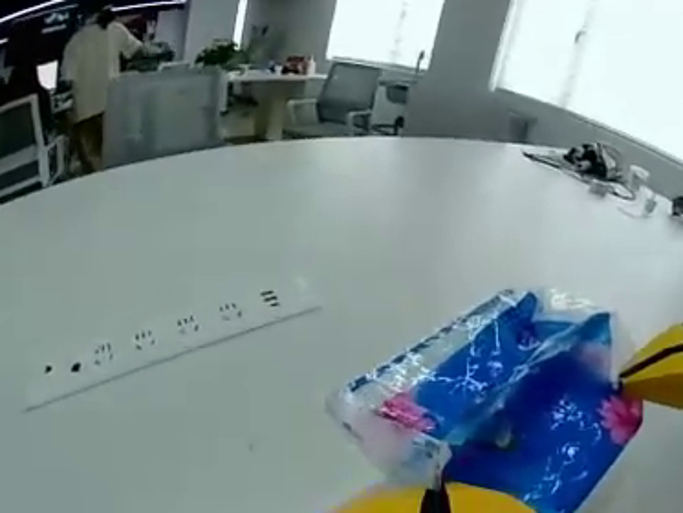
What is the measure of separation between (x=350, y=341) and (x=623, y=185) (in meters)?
1.309

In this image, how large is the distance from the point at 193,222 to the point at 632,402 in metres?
0.506

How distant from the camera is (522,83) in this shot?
2205 mm

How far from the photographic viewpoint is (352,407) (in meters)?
0.146

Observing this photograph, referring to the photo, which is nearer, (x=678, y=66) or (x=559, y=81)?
(x=678, y=66)

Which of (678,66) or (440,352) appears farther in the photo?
(678,66)

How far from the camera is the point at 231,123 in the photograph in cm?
487.9

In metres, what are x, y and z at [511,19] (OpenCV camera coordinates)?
(1.021, -1.691, 2.109)

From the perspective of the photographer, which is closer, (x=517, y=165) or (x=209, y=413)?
(x=209, y=413)

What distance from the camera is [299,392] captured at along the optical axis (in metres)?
0.264

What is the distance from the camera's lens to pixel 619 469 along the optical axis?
0.196m

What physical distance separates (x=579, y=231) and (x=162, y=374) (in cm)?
68.0

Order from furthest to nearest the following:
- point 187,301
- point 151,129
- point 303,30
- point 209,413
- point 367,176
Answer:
point 303,30 → point 151,129 → point 367,176 → point 187,301 → point 209,413

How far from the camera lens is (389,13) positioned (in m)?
3.183

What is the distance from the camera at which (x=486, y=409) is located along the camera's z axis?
135mm

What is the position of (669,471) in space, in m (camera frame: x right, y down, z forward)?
(0.252, 0.167, 0.185)

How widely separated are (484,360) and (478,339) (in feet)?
0.044

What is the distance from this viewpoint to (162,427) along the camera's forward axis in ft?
0.745

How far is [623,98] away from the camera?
1.642 meters

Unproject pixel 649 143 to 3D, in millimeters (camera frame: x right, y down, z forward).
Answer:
(1617, -712, 1567)

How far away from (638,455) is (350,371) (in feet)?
0.804

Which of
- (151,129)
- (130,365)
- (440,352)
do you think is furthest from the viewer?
(151,129)

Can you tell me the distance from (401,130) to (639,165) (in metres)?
1.704
